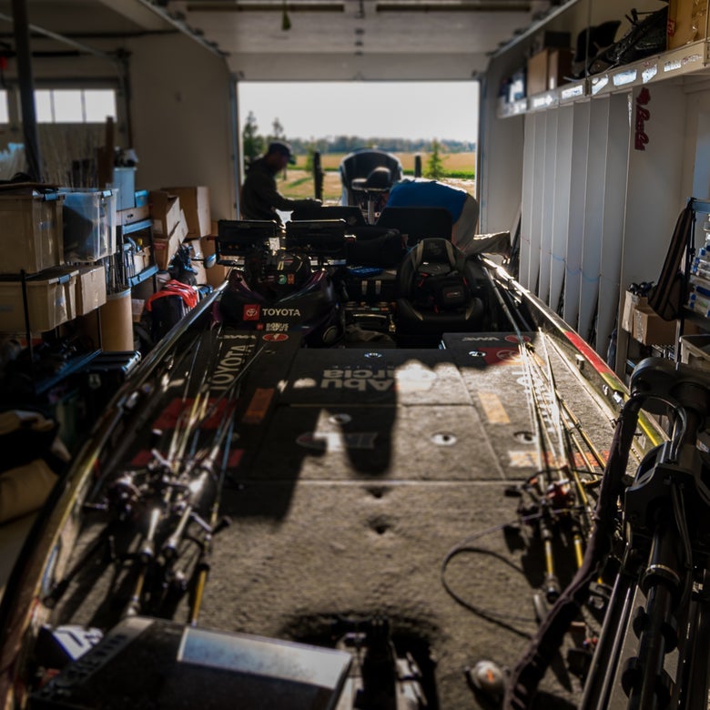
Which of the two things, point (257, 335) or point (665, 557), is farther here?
point (257, 335)

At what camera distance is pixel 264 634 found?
1139mm

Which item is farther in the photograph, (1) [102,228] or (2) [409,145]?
(2) [409,145]

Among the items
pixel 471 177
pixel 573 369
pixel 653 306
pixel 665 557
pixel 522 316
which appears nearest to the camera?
pixel 665 557

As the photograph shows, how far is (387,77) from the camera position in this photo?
1004 centimetres

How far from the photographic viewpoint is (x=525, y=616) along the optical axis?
3.89 feet

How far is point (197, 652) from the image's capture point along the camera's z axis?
1060 millimetres

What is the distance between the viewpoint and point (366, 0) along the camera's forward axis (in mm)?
6840

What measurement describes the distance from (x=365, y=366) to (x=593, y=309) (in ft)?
15.2

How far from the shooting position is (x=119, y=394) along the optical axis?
1.42 meters

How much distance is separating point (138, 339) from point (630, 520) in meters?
2.33

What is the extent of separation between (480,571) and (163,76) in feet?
31.8

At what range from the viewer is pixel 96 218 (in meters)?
4.57

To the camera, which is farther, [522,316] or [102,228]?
[102,228]

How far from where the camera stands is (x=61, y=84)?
9914 mm

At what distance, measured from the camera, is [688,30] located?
423 centimetres

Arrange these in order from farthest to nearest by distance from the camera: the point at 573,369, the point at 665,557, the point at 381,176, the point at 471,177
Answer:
1. the point at 471,177
2. the point at 381,176
3. the point at 573,369
4. the point at 665,557

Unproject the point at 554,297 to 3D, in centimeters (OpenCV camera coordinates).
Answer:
(176, -51, 729)

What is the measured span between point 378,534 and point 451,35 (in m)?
7.89

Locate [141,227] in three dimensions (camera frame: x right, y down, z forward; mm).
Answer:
(-1766, -1058, 6844)

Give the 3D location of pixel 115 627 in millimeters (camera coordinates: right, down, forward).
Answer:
(-322, 366, 1111)

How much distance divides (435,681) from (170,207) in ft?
22.0

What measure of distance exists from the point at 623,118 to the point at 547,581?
5191 millimetres
